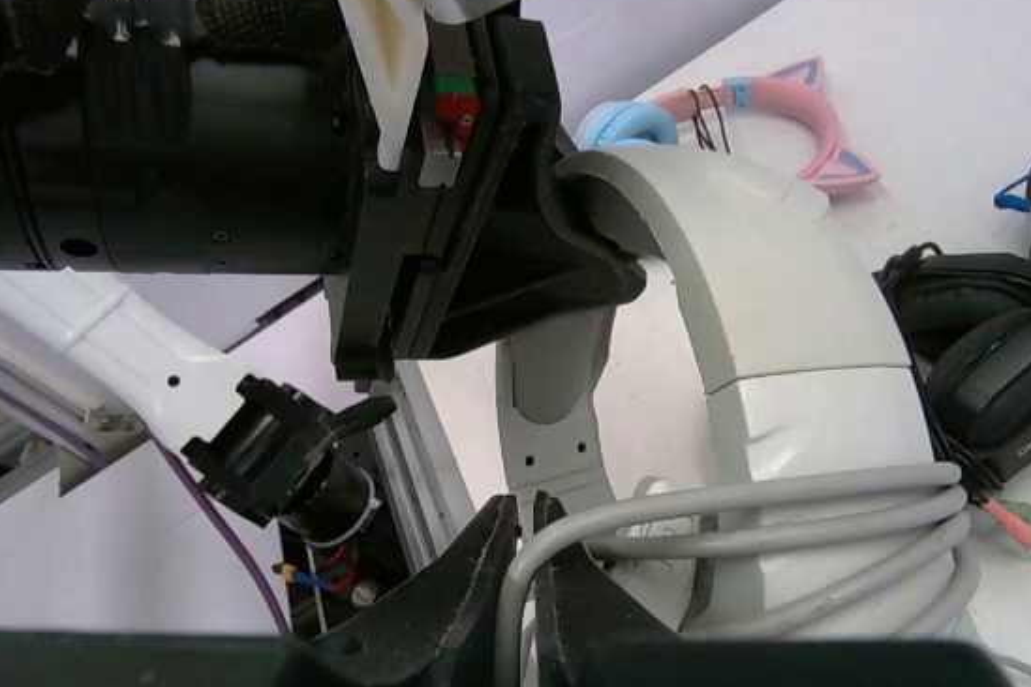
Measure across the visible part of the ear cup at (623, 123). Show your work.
Real size ≈ 7.7 cm
Edges: (580, 126), (675, 121)
Size in the image = √((675 - 580)² + (126 - 121)²) = 95 px
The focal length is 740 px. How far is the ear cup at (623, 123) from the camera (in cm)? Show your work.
Depth = focal length · real size / size in the image = 740 · 7.7 / 95 = 60.0 cm
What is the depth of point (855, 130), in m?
0.559
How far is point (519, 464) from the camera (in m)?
0.270
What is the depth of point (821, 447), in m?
0.118
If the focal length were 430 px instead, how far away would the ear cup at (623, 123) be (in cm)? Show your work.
Depth = focal length · real size / size in the image = 430 · 7.7 / 95 = 34.9 cm
